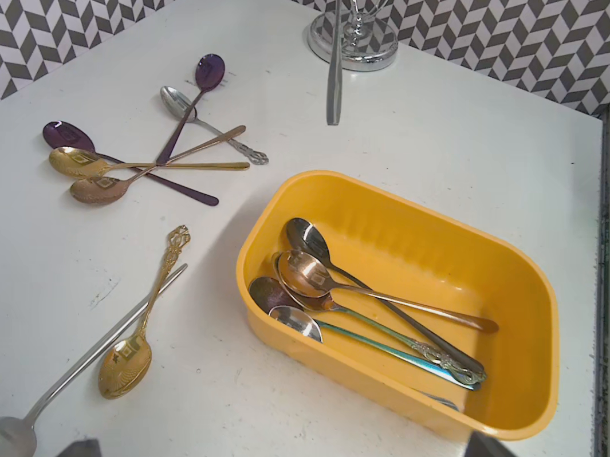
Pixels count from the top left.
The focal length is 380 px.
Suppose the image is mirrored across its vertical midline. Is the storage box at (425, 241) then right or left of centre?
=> left
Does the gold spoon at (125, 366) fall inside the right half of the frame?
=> no
